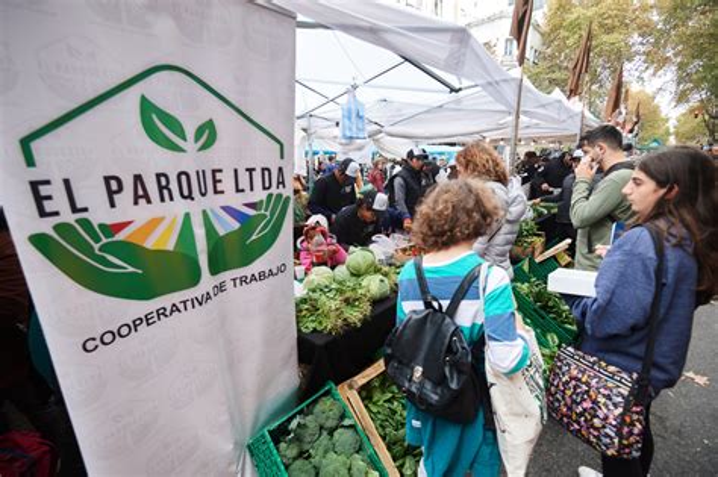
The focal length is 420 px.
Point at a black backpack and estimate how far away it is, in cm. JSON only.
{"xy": [438, 358], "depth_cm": 116.4}
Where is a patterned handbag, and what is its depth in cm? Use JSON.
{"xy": [605, 391], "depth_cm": 131.8}
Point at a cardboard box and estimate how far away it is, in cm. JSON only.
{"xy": [573, 282], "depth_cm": 152.6}
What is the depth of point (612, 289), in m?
1.26
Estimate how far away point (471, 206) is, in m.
1.26
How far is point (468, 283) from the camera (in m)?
1.16
